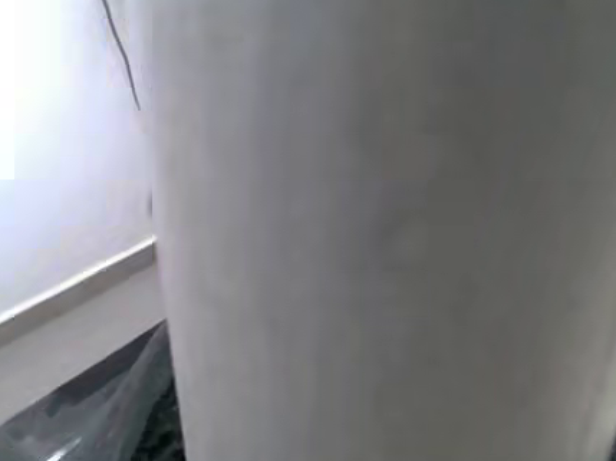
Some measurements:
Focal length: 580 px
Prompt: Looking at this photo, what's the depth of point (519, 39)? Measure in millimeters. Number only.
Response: 40

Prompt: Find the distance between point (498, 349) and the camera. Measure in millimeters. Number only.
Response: 50

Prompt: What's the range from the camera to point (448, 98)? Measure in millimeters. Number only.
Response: 41

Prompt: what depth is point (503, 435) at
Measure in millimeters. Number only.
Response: 54

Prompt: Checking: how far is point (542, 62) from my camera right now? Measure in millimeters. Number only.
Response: 41

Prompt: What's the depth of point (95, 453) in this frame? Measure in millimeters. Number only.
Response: 61

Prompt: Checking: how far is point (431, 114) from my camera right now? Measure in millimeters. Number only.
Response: 41

